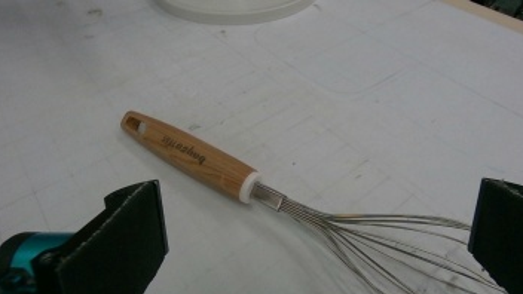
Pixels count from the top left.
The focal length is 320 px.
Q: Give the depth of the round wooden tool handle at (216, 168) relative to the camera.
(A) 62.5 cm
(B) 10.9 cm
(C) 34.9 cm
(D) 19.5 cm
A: D
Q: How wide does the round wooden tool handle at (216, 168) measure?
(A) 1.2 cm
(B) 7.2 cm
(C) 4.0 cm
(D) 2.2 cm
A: D
